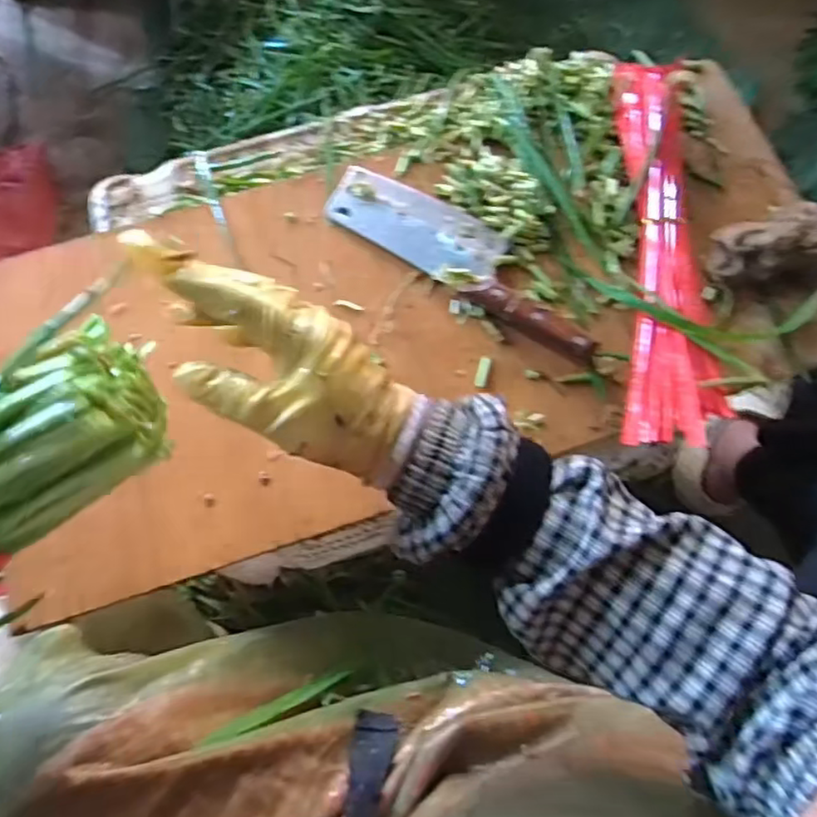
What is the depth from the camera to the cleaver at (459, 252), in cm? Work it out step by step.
Edges: (335, 187), (596, 343)
True size across the view ≈ 27.6 cm
Apparent size = √((596 - 335)² + (343 - 187)²) = 304 px
Focal length ≈ 630 px
Depth = focal length × true size / apparent size = 630 × 27.6 / 304 = 57.2 cm
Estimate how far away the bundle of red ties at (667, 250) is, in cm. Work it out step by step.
Edges: (664, 67), (672, 441)
True size across the view ≈ 33.0 cm
Apparent size = √((672 - 664)² + (441 - 67)²) = 374 px
Depth = focal length × true size / apparent size = 630 × 33.0 / 374 = 55.6 cm
